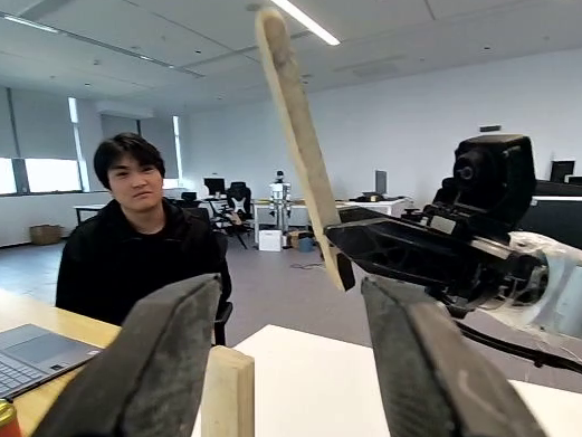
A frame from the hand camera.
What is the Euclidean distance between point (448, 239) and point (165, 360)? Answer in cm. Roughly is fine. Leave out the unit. 17
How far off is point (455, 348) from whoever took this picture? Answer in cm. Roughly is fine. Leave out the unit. 6
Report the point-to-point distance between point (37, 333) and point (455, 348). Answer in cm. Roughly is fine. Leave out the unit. 98
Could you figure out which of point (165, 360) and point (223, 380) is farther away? point (223, 380)
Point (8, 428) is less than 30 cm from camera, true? no
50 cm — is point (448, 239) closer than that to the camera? yes
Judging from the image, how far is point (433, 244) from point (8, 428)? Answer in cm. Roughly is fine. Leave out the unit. 58
